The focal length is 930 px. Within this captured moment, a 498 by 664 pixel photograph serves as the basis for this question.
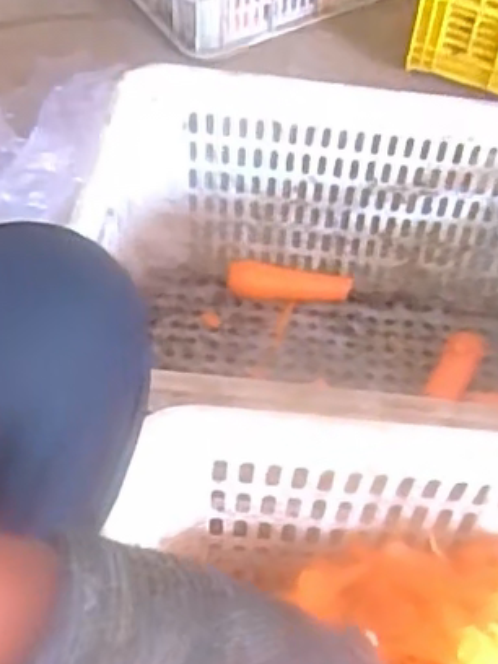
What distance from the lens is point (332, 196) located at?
957 mm

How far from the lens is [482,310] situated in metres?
1.068

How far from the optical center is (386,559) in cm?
67.3

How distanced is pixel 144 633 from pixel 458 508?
16.04 inches

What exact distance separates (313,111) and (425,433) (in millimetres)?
395

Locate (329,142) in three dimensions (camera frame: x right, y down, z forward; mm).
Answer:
(79, -186, 901)

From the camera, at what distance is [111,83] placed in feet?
2.833

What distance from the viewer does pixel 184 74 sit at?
2.805 ft

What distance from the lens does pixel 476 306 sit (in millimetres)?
1066

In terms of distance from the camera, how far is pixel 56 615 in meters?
0.273

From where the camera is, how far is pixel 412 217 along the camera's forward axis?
3.180 ft

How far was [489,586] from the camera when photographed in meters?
0.634

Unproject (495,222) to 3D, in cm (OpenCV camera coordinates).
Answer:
(26.2, -11.7, 96.7)

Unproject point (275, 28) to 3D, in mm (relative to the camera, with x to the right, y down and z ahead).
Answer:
(40, -444, 1343)
